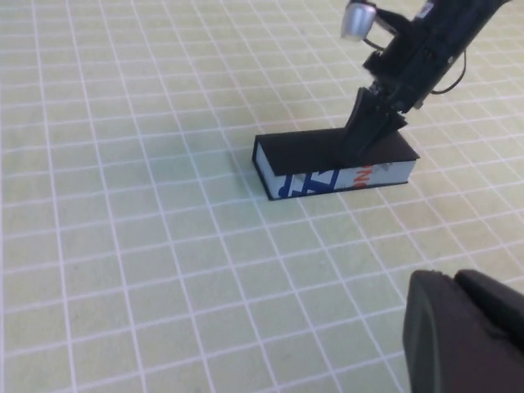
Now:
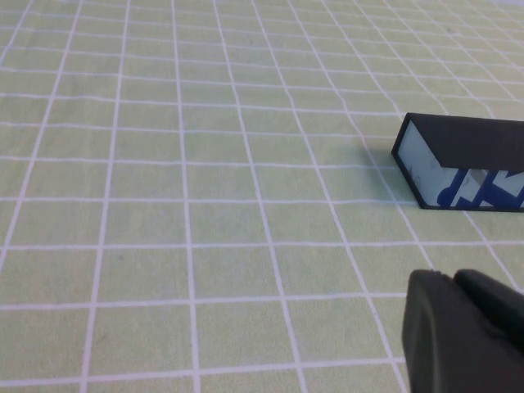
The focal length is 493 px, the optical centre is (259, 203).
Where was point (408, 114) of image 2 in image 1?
[257, 136]
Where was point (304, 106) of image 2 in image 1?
[189, 128]
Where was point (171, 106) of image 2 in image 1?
[89, 144]
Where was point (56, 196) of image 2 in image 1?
[23, 232]
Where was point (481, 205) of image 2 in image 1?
[308, 192]
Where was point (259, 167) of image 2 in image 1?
[159, 186]
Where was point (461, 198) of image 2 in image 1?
[293, 191]
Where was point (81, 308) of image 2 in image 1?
[58, 302]
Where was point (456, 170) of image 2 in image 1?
[285, 176]
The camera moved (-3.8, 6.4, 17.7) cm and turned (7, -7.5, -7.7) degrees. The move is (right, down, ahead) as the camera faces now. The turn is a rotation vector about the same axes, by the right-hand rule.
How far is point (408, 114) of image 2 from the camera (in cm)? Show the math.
In image 1: (257, 136)
Lens distortion: small
With the camera's turn undone = (257, 136) rotated by (-7, 7.5, 7.7) degrees = (326, 201)
Parallax in y = 201 - 114 = 87 px
Pixels from centre = 201 - 203 = -2 px
Depth = (focal length * move down - pixels from centre * move ahead) / parallax = (493 * 6.4 - (-2) * 17.7) / 87 = (3155.2 - (-35.4)) / 87 = 3190.6 / 87 = 36.7 cm
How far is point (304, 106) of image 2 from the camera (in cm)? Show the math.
In image 1: (189, 128)
Lens distortion: small
With the camera's turn undone = (189, 128) rotated by (-7, 7.5, 7.7) degrees = (261, 185)
Parallax in y = 185 - 106 = 79 px
Pixels from centre = 185 - 203 = -18 px
Depth = (focal length * move down - pixels from centre * move ahead) / parallax = (493 * 6.4 - (-18) * 17.7) / 79 = (3155.2 - (-318.6)) / 79 = 3473.8 / 79 = 44.0 cm
